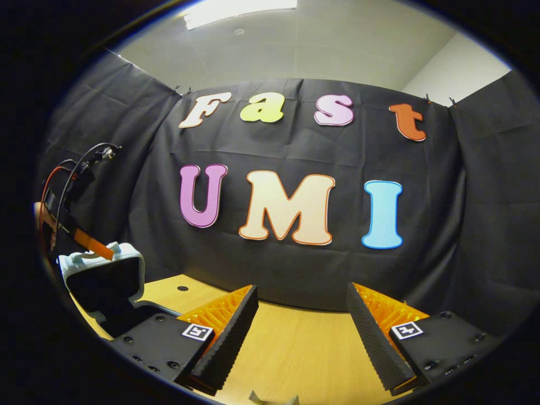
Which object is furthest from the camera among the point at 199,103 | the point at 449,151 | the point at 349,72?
the point at 349,72

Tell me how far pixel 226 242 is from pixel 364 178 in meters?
0.653

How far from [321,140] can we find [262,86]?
637mm

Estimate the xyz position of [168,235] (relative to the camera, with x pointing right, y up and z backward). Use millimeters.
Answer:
(-533, -182, -817)

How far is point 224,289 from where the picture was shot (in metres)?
0.742

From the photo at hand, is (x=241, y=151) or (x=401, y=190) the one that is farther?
(x=241, y=151)

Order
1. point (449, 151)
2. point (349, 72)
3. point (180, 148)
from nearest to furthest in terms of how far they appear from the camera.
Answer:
1. point (449, 151)
2. point (180, 148)
3. point (349, 72)

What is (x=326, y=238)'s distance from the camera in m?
0.649

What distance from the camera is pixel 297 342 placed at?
1.355ft

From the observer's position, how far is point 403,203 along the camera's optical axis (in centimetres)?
60.3

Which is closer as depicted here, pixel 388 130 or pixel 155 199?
pixel 388 130

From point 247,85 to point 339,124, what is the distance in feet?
2.380

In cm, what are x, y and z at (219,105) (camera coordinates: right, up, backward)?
(-35.5, 68.6, -96.7)

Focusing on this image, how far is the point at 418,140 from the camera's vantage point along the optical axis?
24.53 inches

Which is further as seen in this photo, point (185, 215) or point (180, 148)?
point (180, 148)

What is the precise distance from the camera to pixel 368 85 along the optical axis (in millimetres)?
767

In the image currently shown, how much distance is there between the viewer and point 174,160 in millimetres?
893

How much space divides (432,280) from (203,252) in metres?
1.078

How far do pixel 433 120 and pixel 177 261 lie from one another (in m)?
1.659

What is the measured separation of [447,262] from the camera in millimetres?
497

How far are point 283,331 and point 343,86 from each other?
139.7cm

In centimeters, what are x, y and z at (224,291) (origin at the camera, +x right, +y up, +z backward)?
(-23.4, -46.1, -73.4)

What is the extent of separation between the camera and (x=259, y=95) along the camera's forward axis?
36.19 inches
